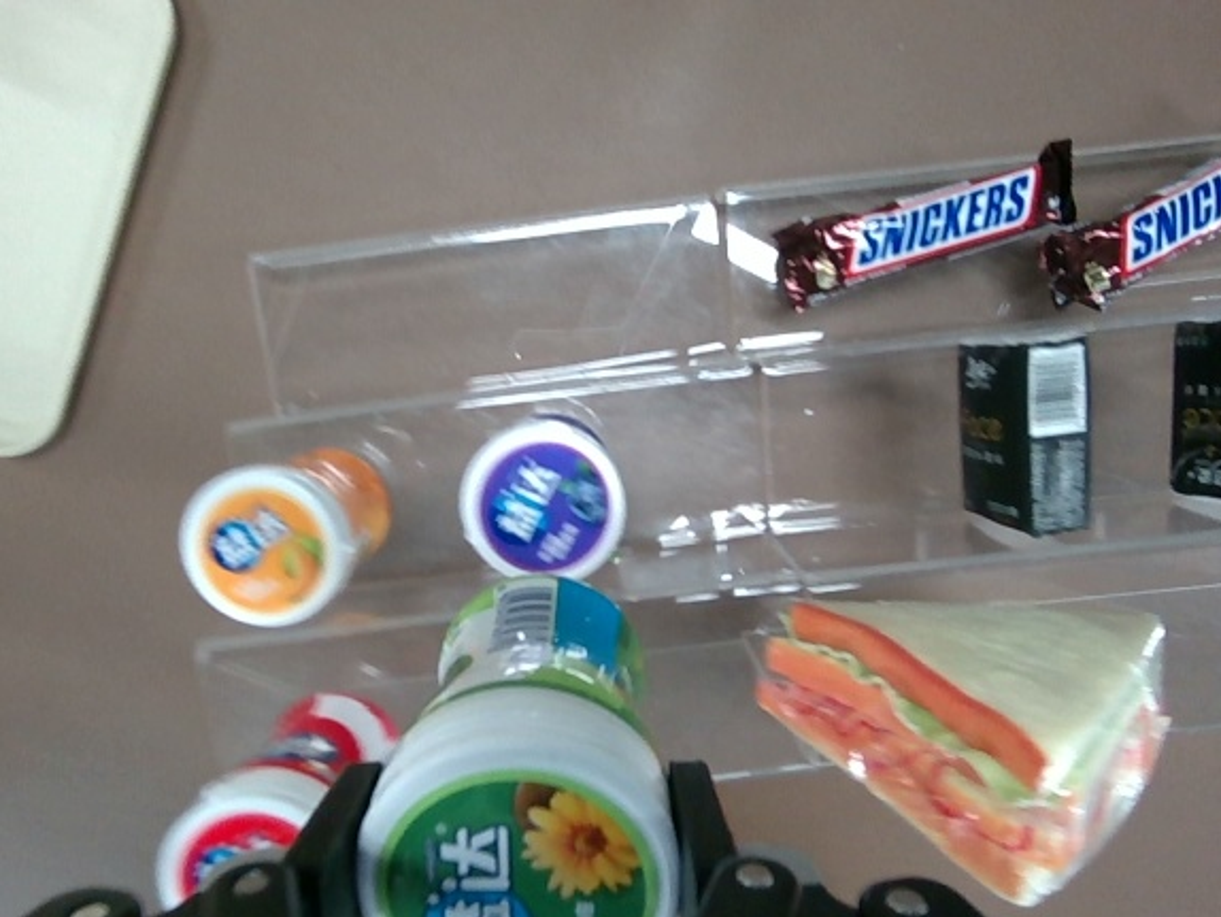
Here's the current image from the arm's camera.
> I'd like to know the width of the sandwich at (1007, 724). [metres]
Looks like 0.111 m.
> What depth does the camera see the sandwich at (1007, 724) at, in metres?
0.214 m, roughly.
